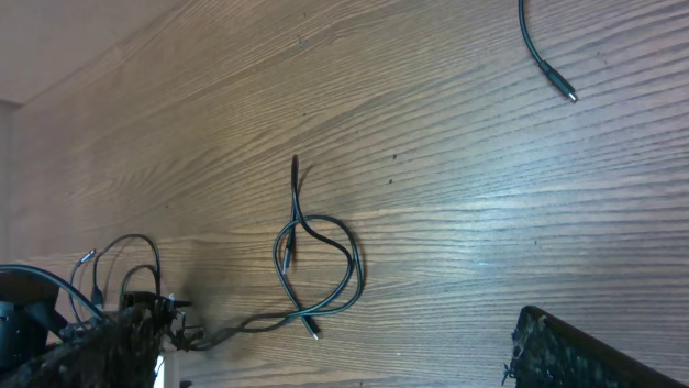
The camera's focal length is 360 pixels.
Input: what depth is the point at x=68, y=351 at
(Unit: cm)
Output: 6.5 cm
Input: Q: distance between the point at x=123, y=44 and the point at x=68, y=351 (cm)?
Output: 75.1 cm
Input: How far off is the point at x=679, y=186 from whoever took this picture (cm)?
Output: 25.3 cm
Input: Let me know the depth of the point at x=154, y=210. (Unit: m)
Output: 0.566 m
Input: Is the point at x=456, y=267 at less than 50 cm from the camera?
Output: yes
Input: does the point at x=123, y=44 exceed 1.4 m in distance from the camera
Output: no
